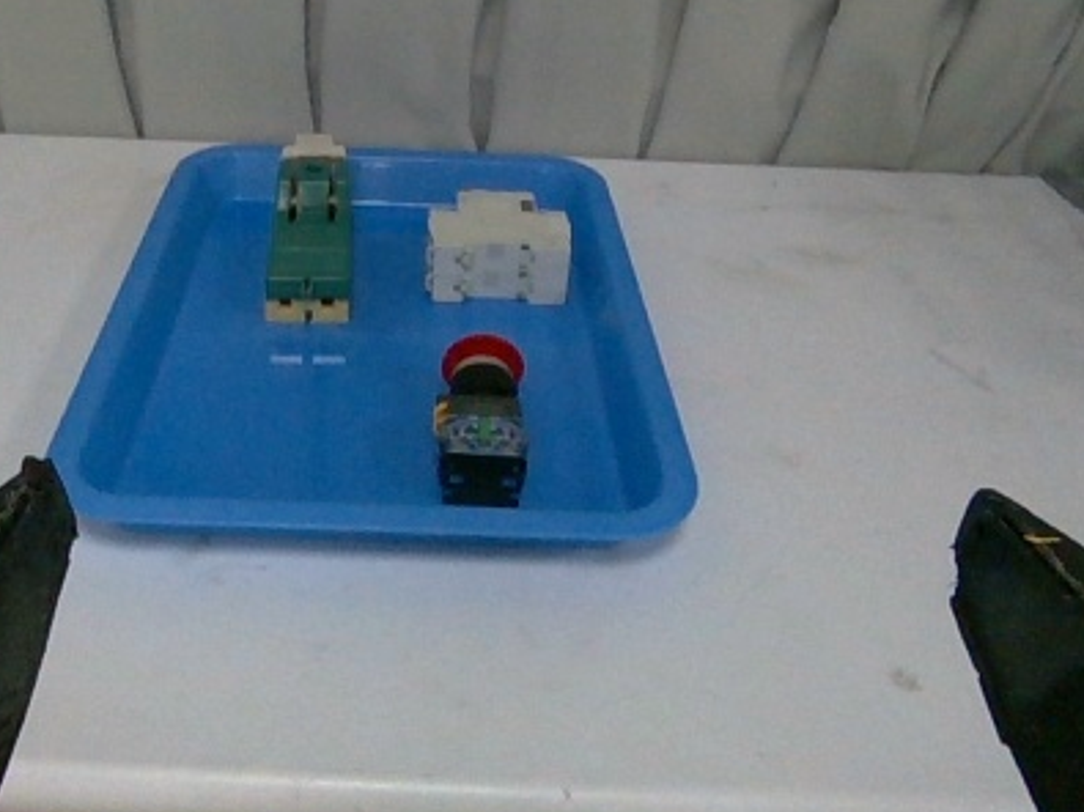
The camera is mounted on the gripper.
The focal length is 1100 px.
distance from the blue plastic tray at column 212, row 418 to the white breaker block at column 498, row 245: 0.18 m.
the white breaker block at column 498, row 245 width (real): 0.08 m.
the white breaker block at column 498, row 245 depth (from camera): 0.59 m.
